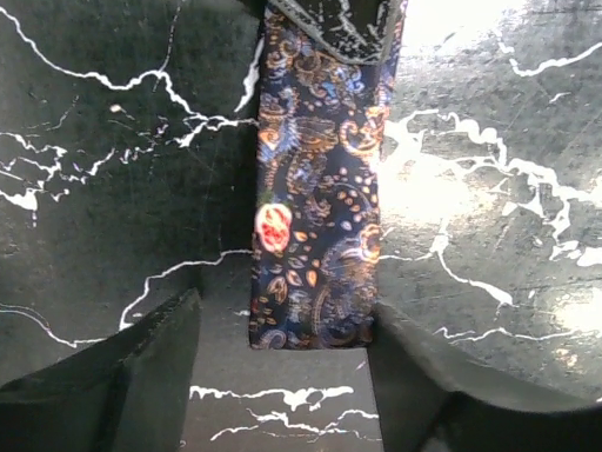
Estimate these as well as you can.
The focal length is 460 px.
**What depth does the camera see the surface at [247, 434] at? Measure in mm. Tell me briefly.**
The surface at [247, 434] has a depth from the camera of 178 mm.

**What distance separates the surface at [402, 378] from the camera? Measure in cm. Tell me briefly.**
The camera sees the surface at [402, 378] at a depth of 10.0 cm.

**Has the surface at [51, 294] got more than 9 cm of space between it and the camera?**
Yes

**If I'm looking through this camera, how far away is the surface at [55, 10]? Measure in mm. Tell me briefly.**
Seen from the camera, the surface at [55, 10] lies at a depth of 120 mm.

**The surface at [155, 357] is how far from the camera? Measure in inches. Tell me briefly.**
The estimated depth of the surface at [155, 357] from the camera is 3.6 in.

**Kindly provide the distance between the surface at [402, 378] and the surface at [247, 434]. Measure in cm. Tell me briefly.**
distance from the surface at [402, 378] to the surface at [247, 434] is roughly 10.3 cm

